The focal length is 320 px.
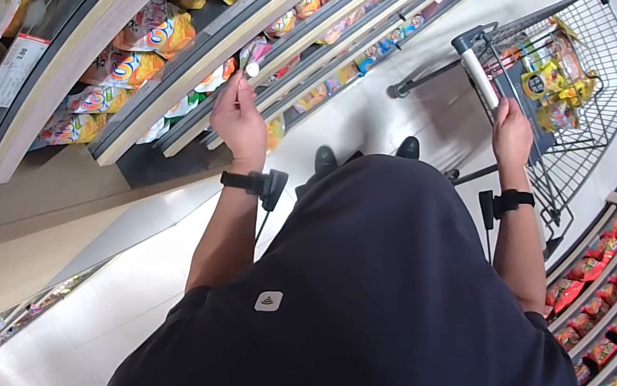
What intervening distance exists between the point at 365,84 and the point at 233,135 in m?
1.092

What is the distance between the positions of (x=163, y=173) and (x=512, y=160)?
1.012 meters

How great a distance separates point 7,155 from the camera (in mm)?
234

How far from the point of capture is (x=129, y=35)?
0.972 ft

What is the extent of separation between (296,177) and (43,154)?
1.185 metres

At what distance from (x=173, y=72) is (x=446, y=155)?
133.6 centimetres

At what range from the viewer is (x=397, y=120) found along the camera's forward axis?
1.462 metres

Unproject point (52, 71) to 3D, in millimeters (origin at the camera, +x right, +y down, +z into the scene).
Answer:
(-221, -106, 203)

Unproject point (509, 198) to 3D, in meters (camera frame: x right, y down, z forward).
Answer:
(0.363, 0.018, 0.495)

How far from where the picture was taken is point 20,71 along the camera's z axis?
0.637 ft

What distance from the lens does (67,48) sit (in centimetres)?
19.6

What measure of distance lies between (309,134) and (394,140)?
1.339 feet

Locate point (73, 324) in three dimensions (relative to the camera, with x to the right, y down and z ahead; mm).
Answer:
(-1727, 1091, 1854)

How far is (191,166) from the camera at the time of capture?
1.148 meters

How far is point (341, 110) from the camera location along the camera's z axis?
1465mm

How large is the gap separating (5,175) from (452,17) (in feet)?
5.366

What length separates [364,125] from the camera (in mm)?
1480

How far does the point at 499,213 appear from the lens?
51.5 cm
